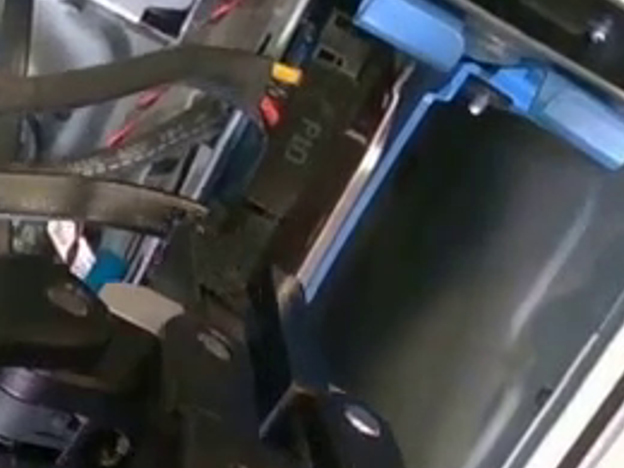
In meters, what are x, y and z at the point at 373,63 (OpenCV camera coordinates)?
(0.009, -0.027, 0.156)

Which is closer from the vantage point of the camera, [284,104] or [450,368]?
[284,104]

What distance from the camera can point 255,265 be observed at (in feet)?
0.502

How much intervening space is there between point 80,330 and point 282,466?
2.8 cm

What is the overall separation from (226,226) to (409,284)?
0.325ft

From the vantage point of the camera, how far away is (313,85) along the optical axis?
14.8 cm

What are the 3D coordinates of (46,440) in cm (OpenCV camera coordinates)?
(-3.0, 2.3, 10.3)

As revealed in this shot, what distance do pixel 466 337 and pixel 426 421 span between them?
0.067 feet

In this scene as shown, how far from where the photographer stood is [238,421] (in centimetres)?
10.2

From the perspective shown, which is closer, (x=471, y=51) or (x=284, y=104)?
(x=284, y=104)

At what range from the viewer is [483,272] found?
8.53 inches

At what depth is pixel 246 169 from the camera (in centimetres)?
15.4

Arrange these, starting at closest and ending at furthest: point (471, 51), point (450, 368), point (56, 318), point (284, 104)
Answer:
point (56, 318) → point (284, 104) → point (471, 51) → point (450, 368)

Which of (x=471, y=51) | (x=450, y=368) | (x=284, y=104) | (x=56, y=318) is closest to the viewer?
(x=56, y=318)

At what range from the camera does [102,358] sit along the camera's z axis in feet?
0.353

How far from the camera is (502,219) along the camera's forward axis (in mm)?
221

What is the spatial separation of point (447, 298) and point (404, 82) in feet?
0.248

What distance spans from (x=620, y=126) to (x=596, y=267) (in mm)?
37

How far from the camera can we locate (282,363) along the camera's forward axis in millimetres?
131

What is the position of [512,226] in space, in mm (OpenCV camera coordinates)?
(43, -1, 216)

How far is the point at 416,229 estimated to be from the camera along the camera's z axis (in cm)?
25.4

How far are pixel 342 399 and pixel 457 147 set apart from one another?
14.1cm
